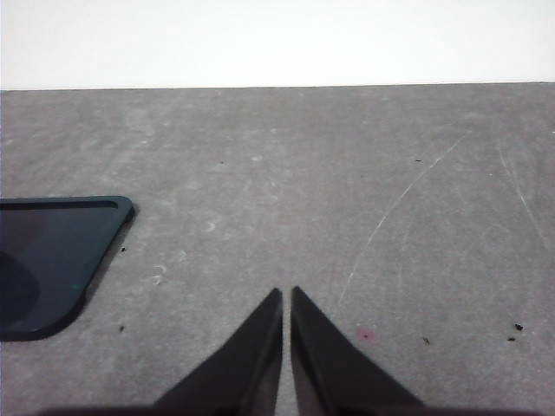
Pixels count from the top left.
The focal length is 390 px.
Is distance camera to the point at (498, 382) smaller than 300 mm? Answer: yes
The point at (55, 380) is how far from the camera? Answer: Measured from the camera, the point at (55, 380) is 225 mm away.
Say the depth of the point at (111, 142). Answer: The z-distance from the camera to the point at (111, 142) is 500 mm.
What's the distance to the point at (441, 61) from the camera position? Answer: The point at (441, 61) sits 648 mm from the camera.
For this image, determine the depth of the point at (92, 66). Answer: Measured from the camera, the point at (92, 66) is 668 mm away.
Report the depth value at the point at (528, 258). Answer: The point at (528, 258) appears at a camera distance of 302 mm.
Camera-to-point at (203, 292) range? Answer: From the viewpoint of this photo, the point at (203, 292) is 280 mm away.
